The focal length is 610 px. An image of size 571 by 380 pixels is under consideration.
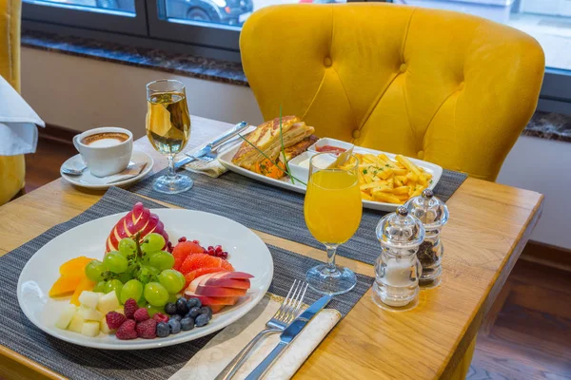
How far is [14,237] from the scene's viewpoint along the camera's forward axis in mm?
1045

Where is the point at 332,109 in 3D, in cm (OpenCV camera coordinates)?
(13, -22, 165)

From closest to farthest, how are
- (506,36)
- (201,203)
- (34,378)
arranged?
(34,378) < (201,203) < (506,36)

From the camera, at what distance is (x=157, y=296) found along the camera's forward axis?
796 millimetres

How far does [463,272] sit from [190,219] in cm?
46

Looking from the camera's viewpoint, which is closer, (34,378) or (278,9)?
(34,378)

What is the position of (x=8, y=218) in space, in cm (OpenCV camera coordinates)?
(-50, 5, 110)

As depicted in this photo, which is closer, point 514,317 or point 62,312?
point 62,312

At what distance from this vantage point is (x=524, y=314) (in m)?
2.05

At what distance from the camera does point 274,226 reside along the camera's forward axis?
1.09 meters

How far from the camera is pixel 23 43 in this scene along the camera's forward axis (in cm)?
305

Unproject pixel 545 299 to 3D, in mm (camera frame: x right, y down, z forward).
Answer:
(898, 379, 2121)

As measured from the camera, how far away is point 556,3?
2121 mm

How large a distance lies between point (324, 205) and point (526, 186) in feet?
4.77

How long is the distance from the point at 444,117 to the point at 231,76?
1.28m

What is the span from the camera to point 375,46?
1.54 m

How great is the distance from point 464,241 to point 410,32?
25.8 inches

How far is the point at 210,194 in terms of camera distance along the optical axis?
1.20 meters

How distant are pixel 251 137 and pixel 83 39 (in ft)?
7.01

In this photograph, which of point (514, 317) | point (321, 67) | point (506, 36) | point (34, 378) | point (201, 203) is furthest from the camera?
point (514, 317)

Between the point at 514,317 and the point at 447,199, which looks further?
the point at 514,317

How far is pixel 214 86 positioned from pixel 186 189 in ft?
4.93

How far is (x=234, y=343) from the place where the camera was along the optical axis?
802 mm
